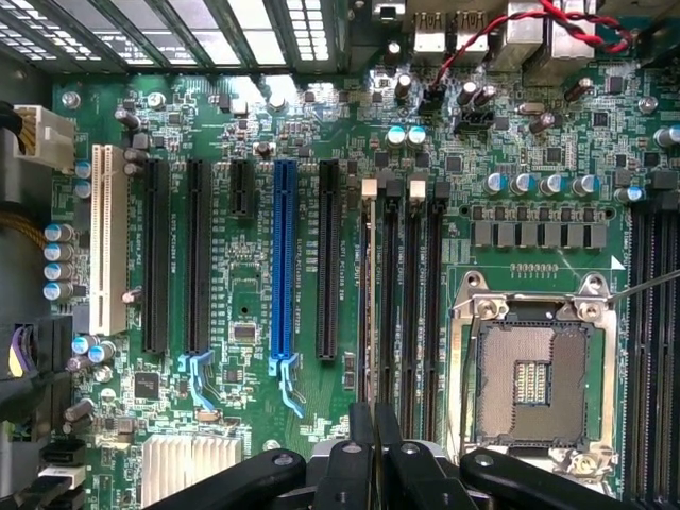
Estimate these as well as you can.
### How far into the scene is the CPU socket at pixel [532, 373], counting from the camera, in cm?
I'd say 19.3 cm.

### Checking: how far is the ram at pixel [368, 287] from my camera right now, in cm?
Approximately 19.5 cm.

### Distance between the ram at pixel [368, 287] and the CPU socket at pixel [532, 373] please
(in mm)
I'd say 86 mm.

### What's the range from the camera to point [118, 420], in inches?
It's about 7.9 in away.

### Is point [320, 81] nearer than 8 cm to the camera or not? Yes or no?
No

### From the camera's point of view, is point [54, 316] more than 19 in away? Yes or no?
No

